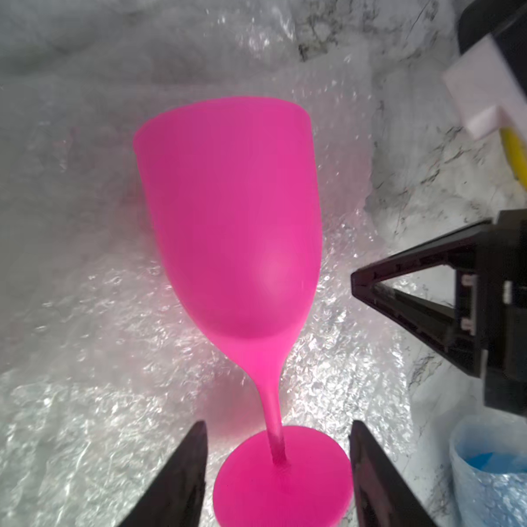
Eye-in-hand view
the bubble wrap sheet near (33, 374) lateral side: left
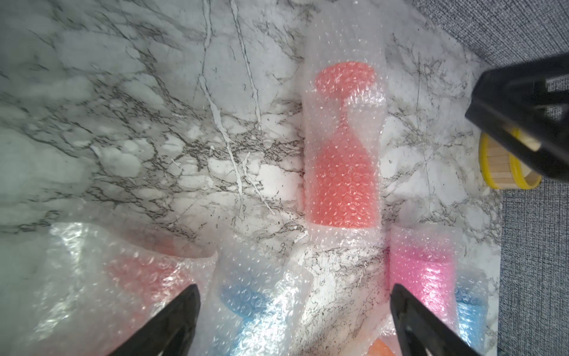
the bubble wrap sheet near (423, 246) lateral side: right
